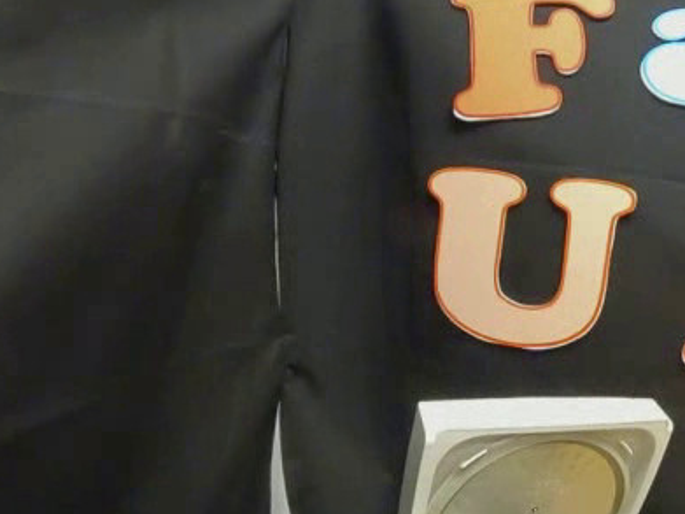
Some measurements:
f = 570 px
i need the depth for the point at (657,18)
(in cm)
76.0 centimetres

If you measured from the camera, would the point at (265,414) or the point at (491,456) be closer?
the point at (491,456)

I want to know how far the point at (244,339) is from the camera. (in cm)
91.8 centimetres

